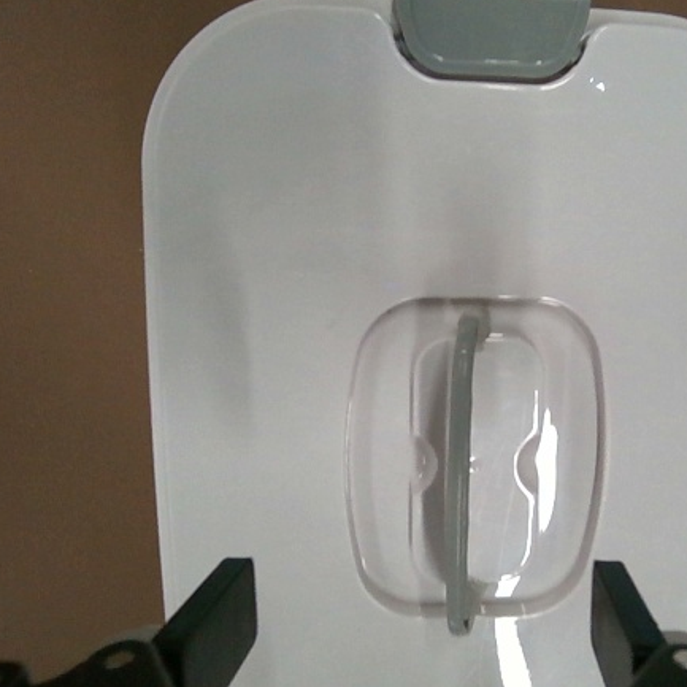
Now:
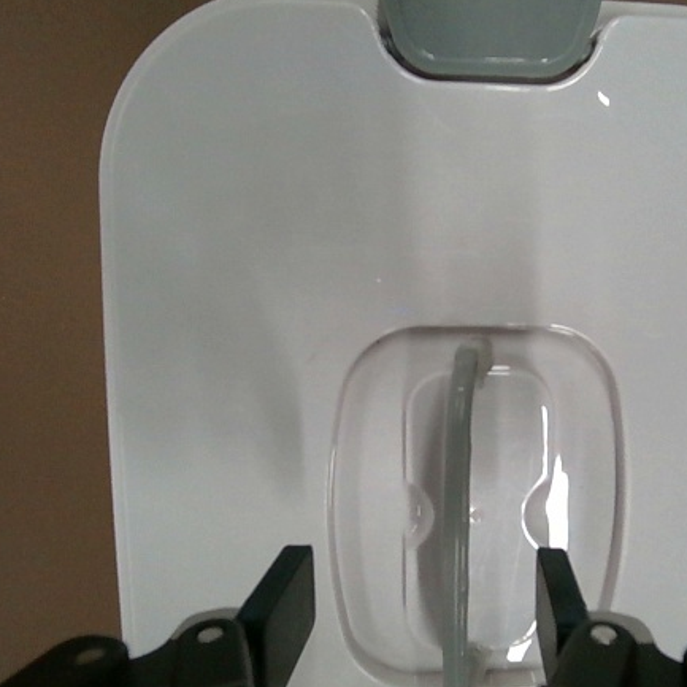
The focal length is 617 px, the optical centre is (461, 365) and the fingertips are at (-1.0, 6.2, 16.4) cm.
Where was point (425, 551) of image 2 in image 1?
[430, 496]
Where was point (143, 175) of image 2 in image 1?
[183, 162]
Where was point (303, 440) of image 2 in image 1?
[323, 398]
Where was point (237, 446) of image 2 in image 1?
[264, 403]
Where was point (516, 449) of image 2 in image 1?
[510, 407]
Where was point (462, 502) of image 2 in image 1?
[464, 455]
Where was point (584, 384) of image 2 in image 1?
[570, 350]
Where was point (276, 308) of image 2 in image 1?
[301, 281]
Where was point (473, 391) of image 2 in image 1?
[474, 355]
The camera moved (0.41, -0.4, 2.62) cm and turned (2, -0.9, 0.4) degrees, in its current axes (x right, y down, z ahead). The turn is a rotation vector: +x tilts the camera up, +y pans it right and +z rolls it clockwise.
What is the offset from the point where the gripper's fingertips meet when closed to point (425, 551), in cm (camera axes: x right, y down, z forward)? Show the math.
In image 1: (430, 496)
Lens distortion: small
With the camera's turn undone = (430, 496) rotated by (-2, 0.9, -0.4) degrees = (440, 519)
Shift in y = 519 - 551 = -32 px
Pixels from centre = 519 - 365 = 154 px
Depth = (focal length × move down - pixels from centre × move ahead) / shift = (617 × (-0.4) - 154 × 2.62) / (-32) = (-246.8 - 403.48) / (-32) = -650.28 / (-32) = 20.3 cm
Right of the camera = (x - centre x) × depth / focal length = (425 - 461) × 20.3 / 617 = -1.2 cm
Down from the camera = (y - centre y) × depth / focal length = (551 - 365) × 20.3 / 617 = 6.1 cm
From the fingertips = (right, down, depth) - fingertips = (-1.2, 6.1, 20.3) - (-1.0, 6.2, 16.4) = (-0.2, -0.1, 3.9) cm
Between the fingers? no
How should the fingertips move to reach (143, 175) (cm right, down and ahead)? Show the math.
In image 1: (183, 162)
Lens distortion: small
With the camera's turn undone = (183, 162) rotated by (-2, 0.9, -0.4) degrees = (196, 189)
Shift in x = 196 - 143 = 53 px
Pixels from centre = 196 - 461 = -265 px
Depth = (focal length × move right - pixels from centre × move ahead) / shift = (617 × 0.41 - (-265) × 2.62) / 53 = (252.97 - (-694.3)) / 53 = 947.27 / 53 = 17.9 cm
Right of the camera = (x - centre x) × depth / focal length = (143 - 461) × 17.9 / 617 = -9.2 cm
Down from the camera = (y - centre y) × depth / focal length = (175 - 365) × 17.9 / 617 = -5.5 cm
From the fingertips = (right, down, depth) - fingertips = (-9.2, -5.5, 17.9) - (-1.0, 6.2, 16.4) = (-8.2, -11.7, 1.5) cm
Between the fingers? no
